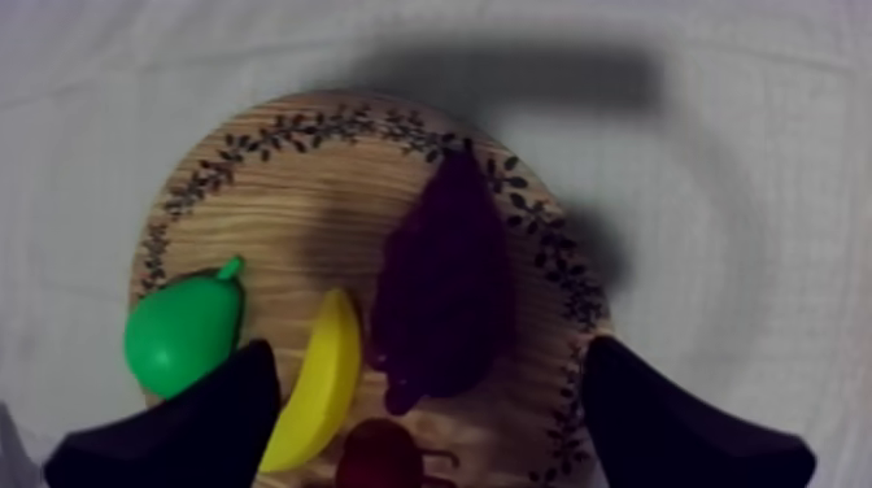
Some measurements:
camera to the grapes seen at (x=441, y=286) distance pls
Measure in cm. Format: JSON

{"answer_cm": 21.4}

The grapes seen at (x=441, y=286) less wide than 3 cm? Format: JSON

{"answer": false}

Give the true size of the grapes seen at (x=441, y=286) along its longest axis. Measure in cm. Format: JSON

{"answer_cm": 9.8}

